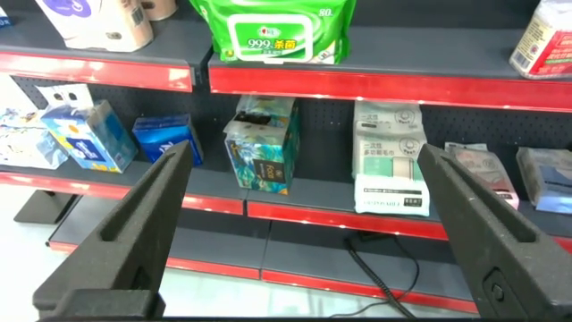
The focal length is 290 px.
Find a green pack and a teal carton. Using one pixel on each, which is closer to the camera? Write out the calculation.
Green pack: pixel (271, 31), depth ≈ 38.9 cm
Teal carton: pixel (263, 130), depth ≈ 62.9 cm
Depths: 38.9 < 62.9
Closer to the camera: green pack
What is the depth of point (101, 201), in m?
1.345
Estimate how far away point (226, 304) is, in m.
1.054
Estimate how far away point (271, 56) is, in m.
0.421
